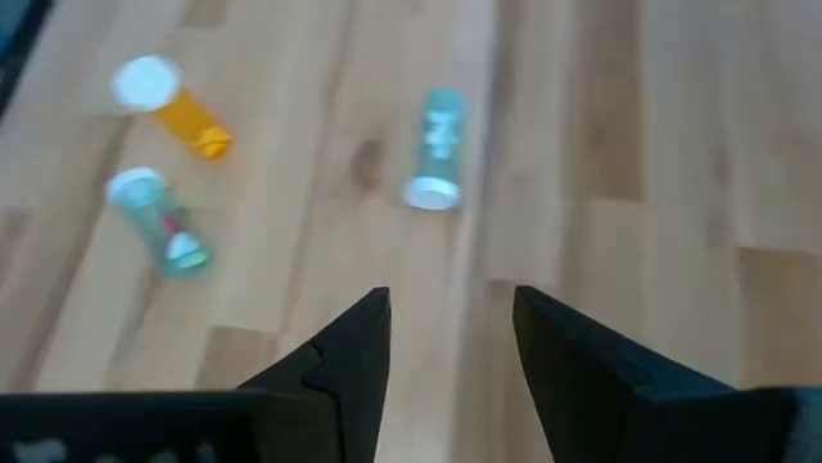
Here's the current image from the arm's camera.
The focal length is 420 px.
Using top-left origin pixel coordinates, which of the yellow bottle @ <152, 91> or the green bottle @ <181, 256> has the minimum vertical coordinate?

the yellow bottle

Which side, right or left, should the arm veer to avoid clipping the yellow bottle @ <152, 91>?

right

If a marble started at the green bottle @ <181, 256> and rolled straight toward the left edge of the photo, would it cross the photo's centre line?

no

